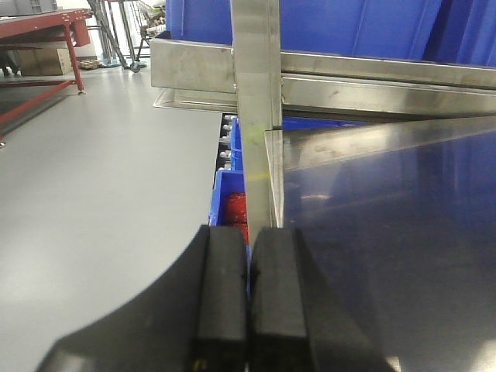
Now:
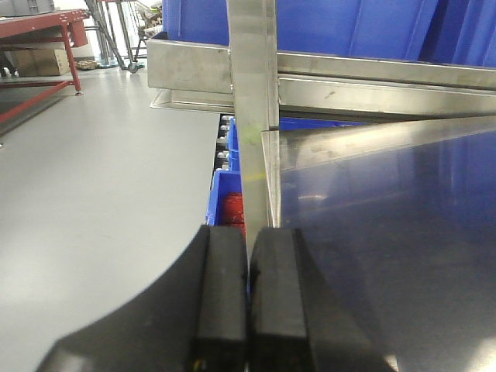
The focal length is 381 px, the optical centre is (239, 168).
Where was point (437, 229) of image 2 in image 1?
[442, 230]
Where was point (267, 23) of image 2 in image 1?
[271, 23]
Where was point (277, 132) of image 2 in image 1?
[280, 131]
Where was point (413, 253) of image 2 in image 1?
[418, 254]
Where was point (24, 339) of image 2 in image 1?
[26, 337]
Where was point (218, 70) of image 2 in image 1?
[221, 70]
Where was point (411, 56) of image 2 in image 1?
[414, 55]
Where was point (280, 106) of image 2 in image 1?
[284, 106]
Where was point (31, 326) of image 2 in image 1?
[33, 325]
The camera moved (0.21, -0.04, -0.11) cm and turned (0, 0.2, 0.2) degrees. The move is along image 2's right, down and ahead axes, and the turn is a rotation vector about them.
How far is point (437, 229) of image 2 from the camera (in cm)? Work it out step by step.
Match in image 1: (442, 230)
Lens distortion: small
Without the rotation = (442, 230) rotated by (0, -0.2, -0.2) degrees = (441, 229)
Parallax in x = 441 − 437 = 4 px, too small to triangulate
Estimated depth ≈ 33.6 cm
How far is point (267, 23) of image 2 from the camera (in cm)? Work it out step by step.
Match in image 1: (271, 23)
Lens distortion: small
Without the rotation = (271, 23) rotated by (0, -0.2, -0.2) degrees = (269, 23)
Parallax in x = 269 − 267 = 2 px, too small to triangulate
Estimated depth ≈ 50.5 cm
